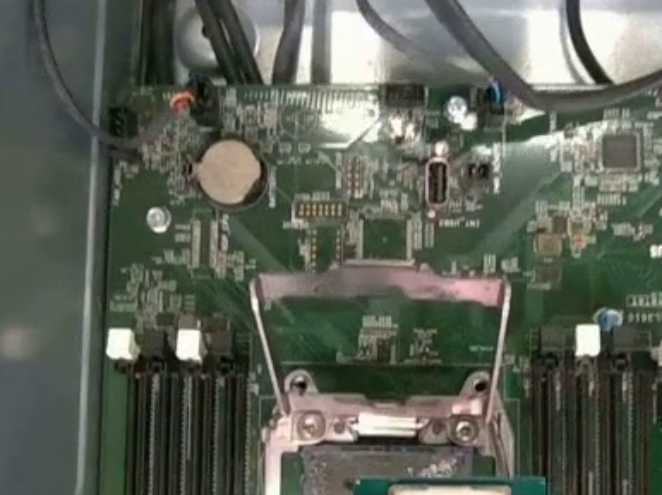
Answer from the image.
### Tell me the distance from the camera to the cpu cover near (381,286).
About 209 mm

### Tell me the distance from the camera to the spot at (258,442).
About 209 mm

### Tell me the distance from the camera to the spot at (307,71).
About 242 mm

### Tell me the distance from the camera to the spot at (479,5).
About 235 mm

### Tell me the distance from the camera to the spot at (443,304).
About 207 mm

